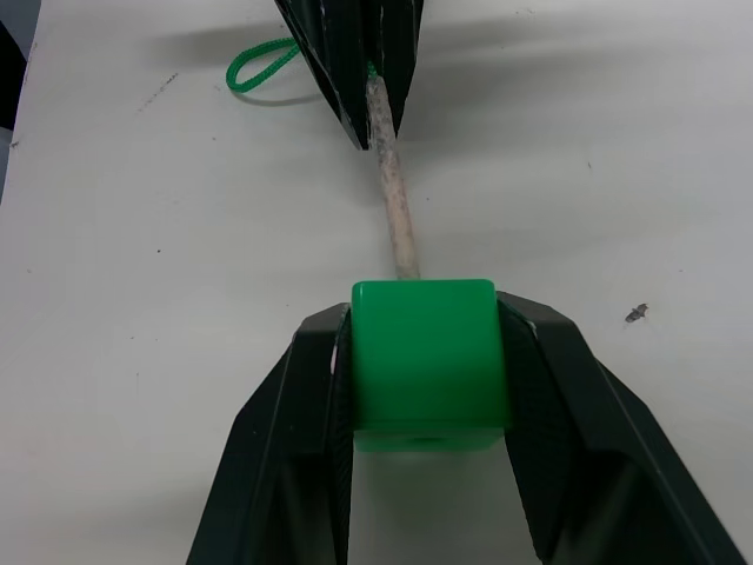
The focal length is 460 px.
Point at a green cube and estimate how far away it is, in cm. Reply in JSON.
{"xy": [426, 359], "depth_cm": 7.9}
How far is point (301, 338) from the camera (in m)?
0.075
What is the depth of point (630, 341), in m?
0.116
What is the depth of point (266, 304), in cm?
11.5
